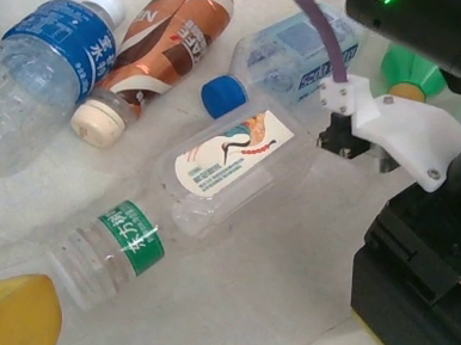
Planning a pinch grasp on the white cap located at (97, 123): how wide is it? 31 mm
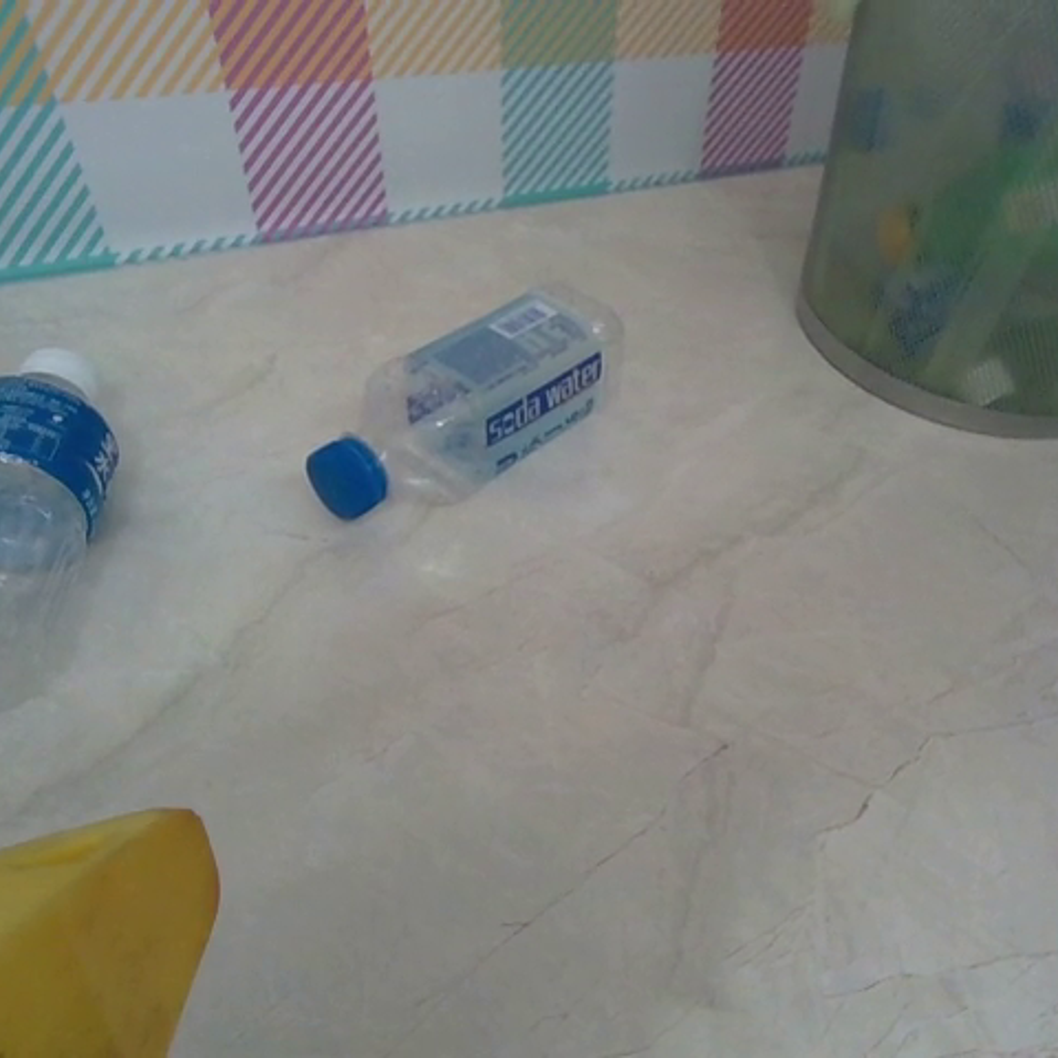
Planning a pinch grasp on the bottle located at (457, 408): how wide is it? 64 mm
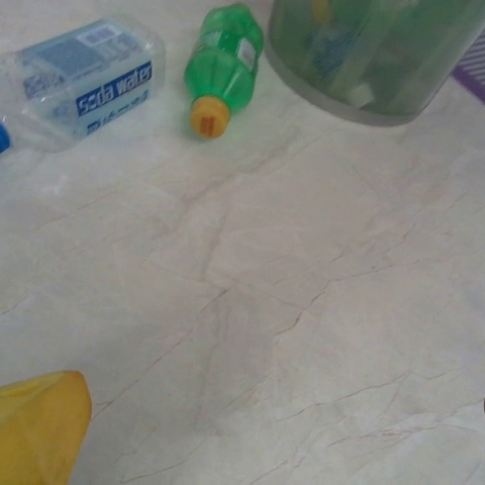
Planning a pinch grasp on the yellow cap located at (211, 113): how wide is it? 30 mm
